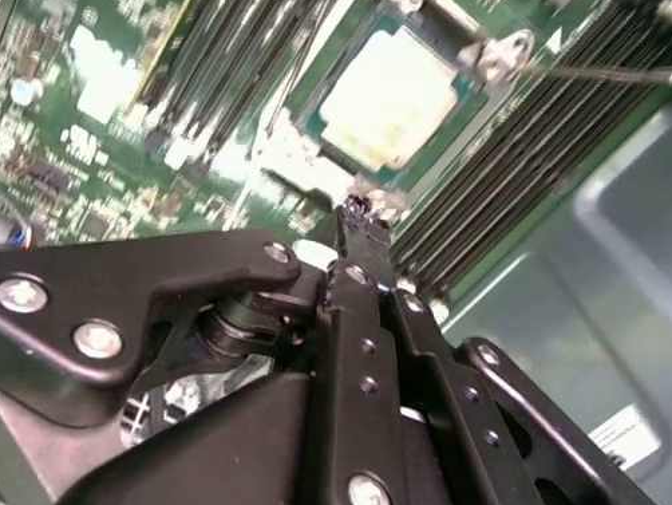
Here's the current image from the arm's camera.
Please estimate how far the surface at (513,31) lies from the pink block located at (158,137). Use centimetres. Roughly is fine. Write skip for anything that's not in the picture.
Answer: skip
I'd like the distance from the camera to the surface at (76,130). Use centimetres. Roughly is fine.
Answer: 22 centimetres.
From this vantage point, how far off is the cpu? Use centimetres. Roughly is fine. Write skip for anything that's not in the picture.
Answer: 21 centimetres.
The motherboard located at (87,74) — depth? Use centimetres. Roughly is fine. Write skip for anything that's not in the picture.
Answer: 21 centimetres.
